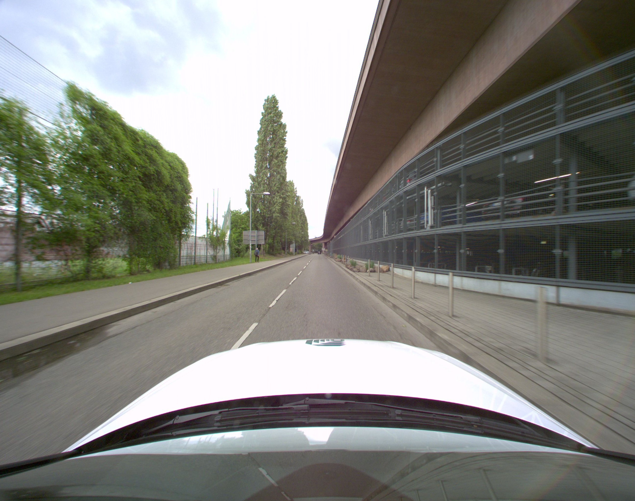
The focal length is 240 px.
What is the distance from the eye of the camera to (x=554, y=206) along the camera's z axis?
22.8 ft

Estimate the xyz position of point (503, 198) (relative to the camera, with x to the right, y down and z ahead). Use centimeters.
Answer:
(625, -171, 817)

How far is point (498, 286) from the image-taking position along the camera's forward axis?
820 cm

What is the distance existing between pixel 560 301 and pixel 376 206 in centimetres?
1420

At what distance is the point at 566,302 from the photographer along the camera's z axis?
6.71 meters

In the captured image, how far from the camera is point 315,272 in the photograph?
17.1 m

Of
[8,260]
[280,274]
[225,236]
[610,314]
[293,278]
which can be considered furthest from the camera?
[225,236]

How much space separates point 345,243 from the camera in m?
45.2

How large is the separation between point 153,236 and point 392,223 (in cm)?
1481

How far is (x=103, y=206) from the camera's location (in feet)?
34.7

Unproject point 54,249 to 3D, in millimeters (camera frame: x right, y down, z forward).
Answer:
(-9972, 14, 8867)

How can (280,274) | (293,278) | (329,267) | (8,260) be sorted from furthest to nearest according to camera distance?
1. (329,267)
2. (280,274)
3. (293,278)
4. (8,260)

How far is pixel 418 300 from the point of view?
21.5 feet

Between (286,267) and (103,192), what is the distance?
14983mm

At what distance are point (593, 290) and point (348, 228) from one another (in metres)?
34.3

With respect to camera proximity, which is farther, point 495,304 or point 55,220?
point 55,220

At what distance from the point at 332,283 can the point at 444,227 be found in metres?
5.57

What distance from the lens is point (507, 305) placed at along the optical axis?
6336 mm

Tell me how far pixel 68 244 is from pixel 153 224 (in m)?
5.32

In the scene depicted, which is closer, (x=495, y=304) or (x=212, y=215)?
(x=495, y=304)

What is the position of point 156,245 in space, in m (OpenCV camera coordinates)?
(-10.19, -0.23, 14.64)

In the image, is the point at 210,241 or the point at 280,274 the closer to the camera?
the point at 280,274

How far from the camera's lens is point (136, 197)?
12477mm
